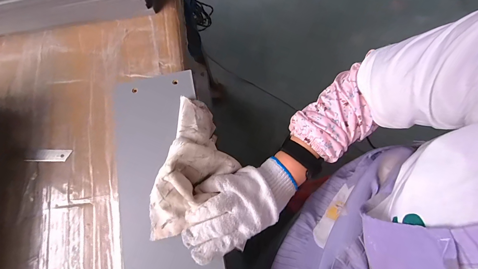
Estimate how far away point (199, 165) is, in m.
0.29
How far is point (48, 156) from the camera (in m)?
0.37
